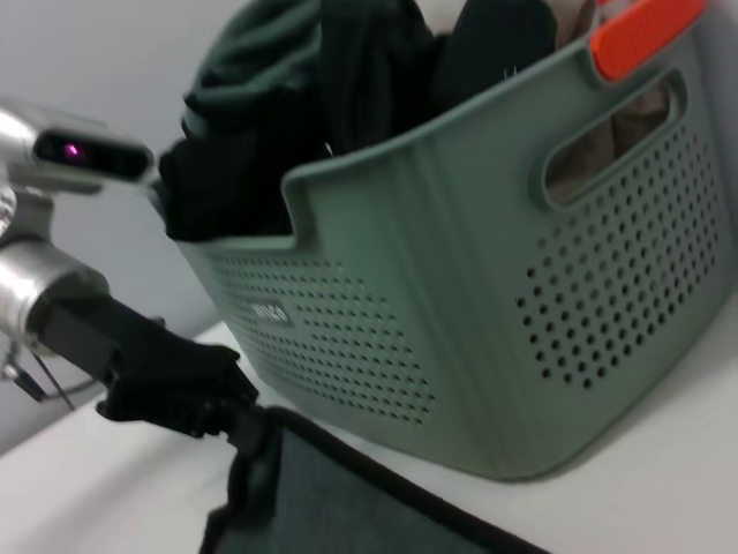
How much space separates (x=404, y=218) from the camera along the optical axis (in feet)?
0.99

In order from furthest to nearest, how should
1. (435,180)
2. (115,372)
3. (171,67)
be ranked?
(171,67), (115,372), (435,180)

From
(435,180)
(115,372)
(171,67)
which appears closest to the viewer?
(435,180)

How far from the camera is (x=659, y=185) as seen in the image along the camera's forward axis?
1.214 ft

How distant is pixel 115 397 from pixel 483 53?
29.1 centimetres

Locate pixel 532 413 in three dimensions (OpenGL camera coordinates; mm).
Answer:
(77, -67, -347)

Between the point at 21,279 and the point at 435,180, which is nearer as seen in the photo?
the point at 435,180

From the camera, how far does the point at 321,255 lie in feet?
1.16

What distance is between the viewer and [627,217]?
0.36 metres

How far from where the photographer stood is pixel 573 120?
0.33 metres

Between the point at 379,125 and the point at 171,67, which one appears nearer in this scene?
the point at 379,125

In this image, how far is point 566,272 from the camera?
340 mm

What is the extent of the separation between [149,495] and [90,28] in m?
0.46

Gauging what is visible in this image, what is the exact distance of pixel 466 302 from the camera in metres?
0.32

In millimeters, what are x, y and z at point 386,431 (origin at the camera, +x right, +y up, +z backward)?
(6, -92, -421)

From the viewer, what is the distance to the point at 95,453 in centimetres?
61.1

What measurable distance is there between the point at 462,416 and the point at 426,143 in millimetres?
143

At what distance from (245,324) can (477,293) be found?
9.77 inches

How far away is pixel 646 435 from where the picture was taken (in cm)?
36.3

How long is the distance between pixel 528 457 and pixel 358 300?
0.12m

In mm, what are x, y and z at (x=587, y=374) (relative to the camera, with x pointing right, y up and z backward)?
(108, -49, -360)

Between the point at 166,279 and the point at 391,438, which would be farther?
the point at 166,279

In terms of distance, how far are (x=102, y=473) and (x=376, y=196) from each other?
398mm
